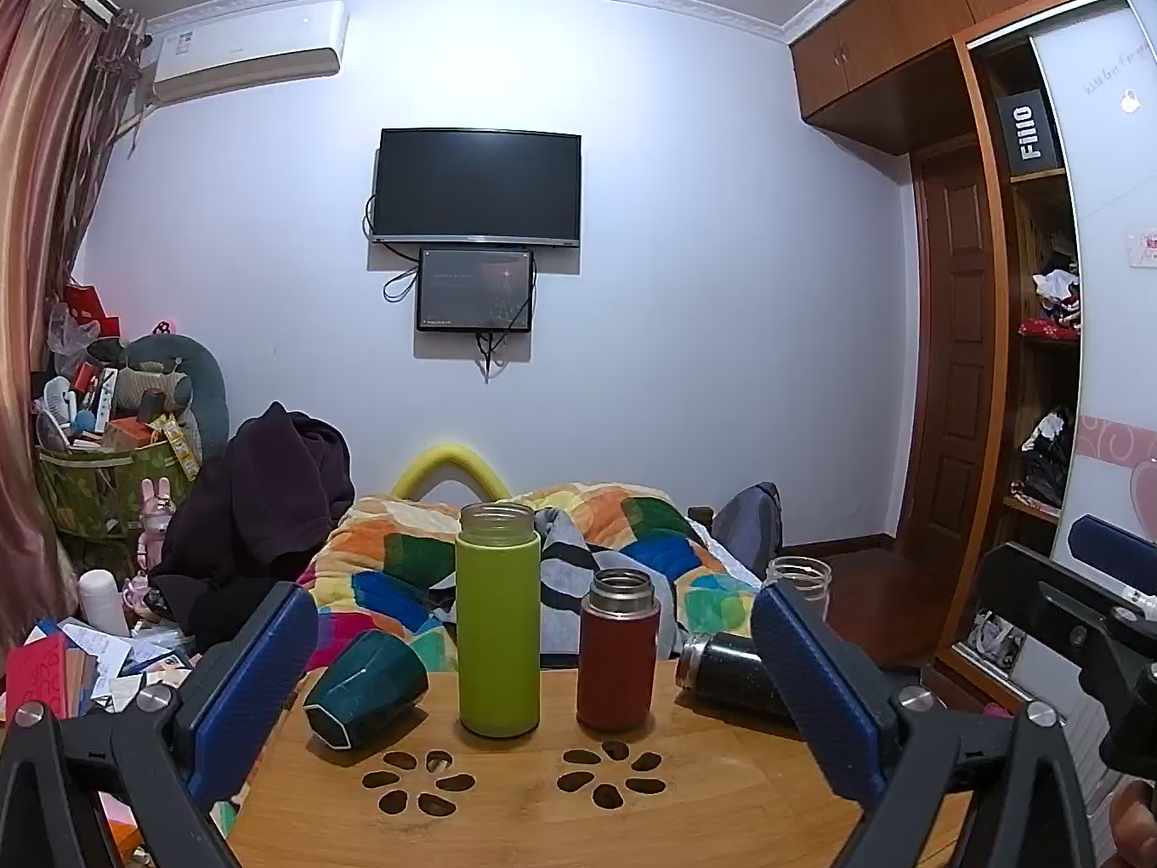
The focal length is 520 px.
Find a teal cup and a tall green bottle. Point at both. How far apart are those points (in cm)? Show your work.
Teal cup: at (377, 677), depth ~ 34.9 cm
Tall green bottle: at (500, 542), depth ~ 35.4 cm
Offset in the image plane ~ 14.3 cm
Depth offset = 35.4 - 34.9 = 0.5 cm
Total distance = sqrt(offset in the image plane**2 + depth offset**2) = sqrt(14.3**2 + 0.5**2) = 14.3 cm
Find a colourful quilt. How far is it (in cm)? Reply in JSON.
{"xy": [377, 565], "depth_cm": 87.7}
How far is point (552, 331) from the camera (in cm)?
190.8
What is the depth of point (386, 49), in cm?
161.7
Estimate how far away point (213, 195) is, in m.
1.63
